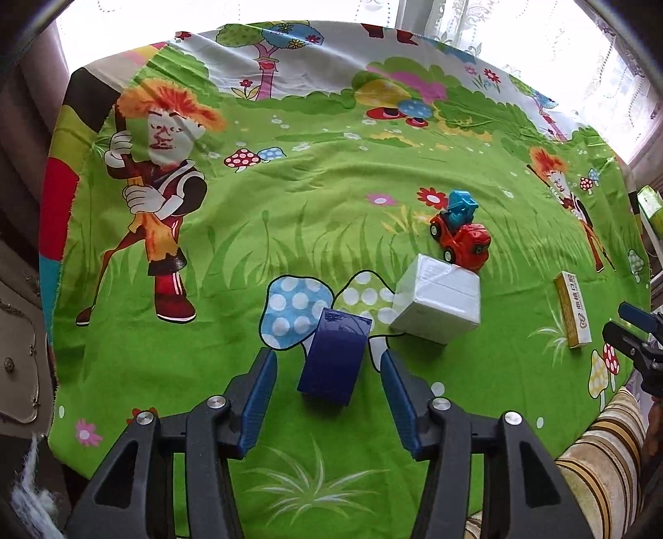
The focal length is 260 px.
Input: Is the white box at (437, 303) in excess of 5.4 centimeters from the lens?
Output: Yep
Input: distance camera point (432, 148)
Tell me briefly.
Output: About 26.9 centimeters from the camera.
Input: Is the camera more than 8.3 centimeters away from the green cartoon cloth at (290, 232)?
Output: Yep
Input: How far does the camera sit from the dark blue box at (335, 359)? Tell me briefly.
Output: Somewhere near 12.6 centimeters.
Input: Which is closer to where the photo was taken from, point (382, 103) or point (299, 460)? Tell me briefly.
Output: Point (299, 460), I think.
